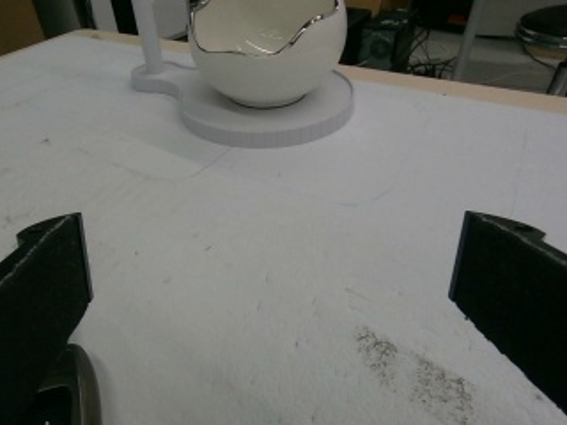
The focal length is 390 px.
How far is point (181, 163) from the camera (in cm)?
31.2
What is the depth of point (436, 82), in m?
0.391
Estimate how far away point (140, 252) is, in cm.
23.9
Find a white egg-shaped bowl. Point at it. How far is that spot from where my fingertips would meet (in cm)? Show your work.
Where the fingertips would meet: pixel (258, 234), depth: about 11.2 cm
White egg-shaped bowl: pixel (266, 43), depth: about 38.0 cm
Forward = object depth - fingertip depth = 38.0 - 11.2 = 26.8 cm
Right of the fingertips: about 2.9 cm
Down from the fingertips: about -17.3 cm
Distance = sqrt(forward^2 + right^2 + down^2) = sqrt(26.8^2 + 2.9^2 + (-17.3)^2) = 32.0 cm
